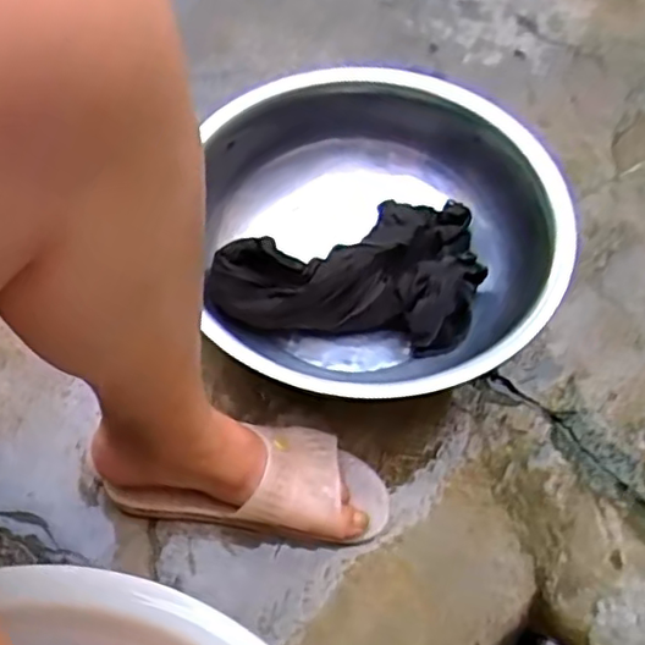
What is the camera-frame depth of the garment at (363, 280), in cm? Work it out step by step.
Edges: (207, 273), (484, 280)
True size across the view ≈ 27.0 cm
Size in pixels = √((484 - 207)² + (280 - 273)²) = 277 px
Focal length ≈ 760 px
Depth = focal length × true size / size in pixels = 760 × 27.0 / 277 = 74.1 cm
